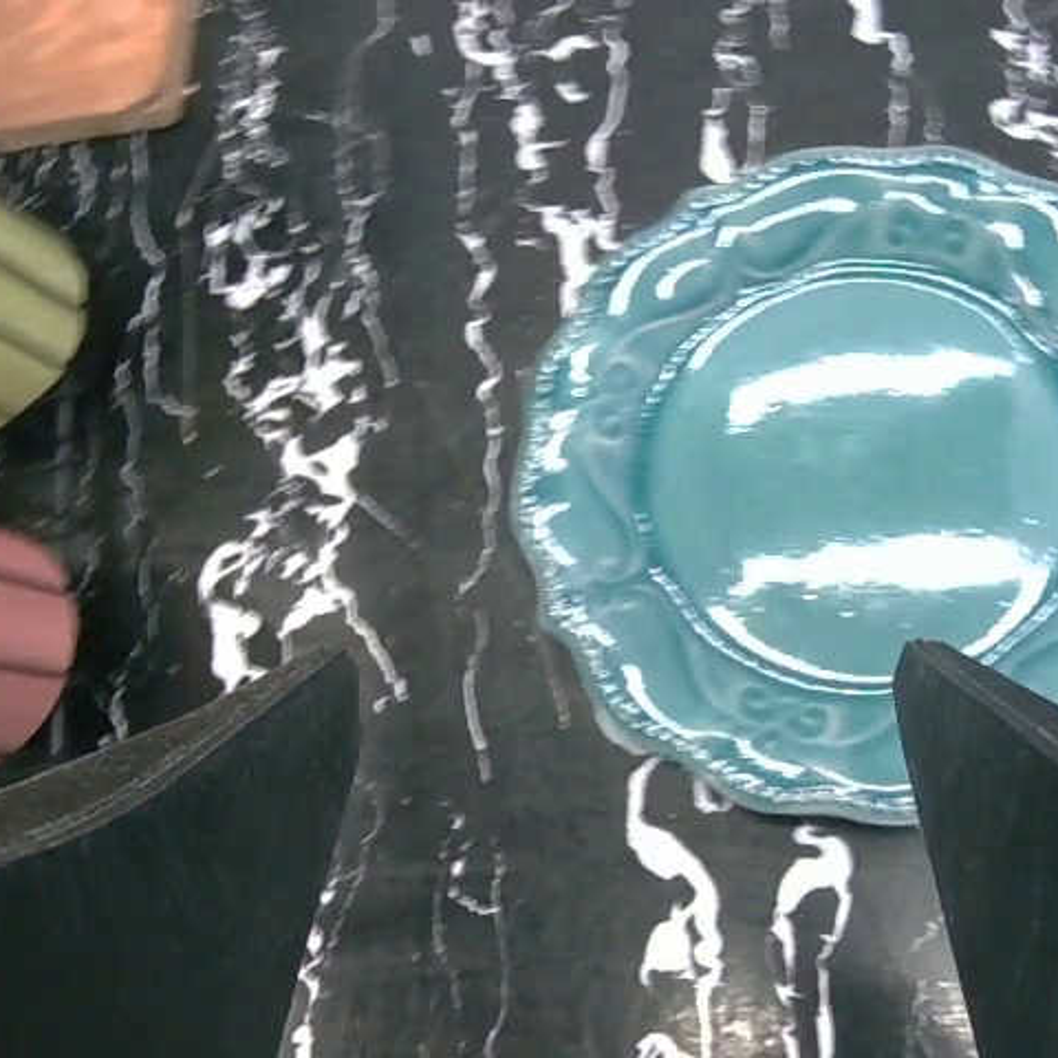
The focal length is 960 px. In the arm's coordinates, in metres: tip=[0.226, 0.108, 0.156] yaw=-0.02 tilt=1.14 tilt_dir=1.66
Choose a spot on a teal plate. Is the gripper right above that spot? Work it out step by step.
Teal plate: at (884, 430)
Going straight down, the gripper lands at: (734, 718)
Gap right in the picture ≈ 0.047 m
Gap up in the picture ≈ 0.087 m
Picture right, in the arm's axes = (cos(yaw), sin(yaw)) = (cos(-0.02), sin(-0.02)) = (1.000, -0.020)
Picture up, in the arm's axes = (-sin(yaw), cos(yaw)) = (0.020, 1.000)
Move = gap right × picture right + gap up × picture up = 0.047 × (1.000, -0.020) + 0.087 × (0.020, 1.000) = (0.049, 0.086) m
Target = tip + move = (0.226, 0.108) + (0.049, 0.086) = (0.275, 0.194) m
Length of the move = √(0.049² + 0.086²) = 0.099 m
Lined up (within 0.02 m)? 0.099 ≥ 0.02, so no
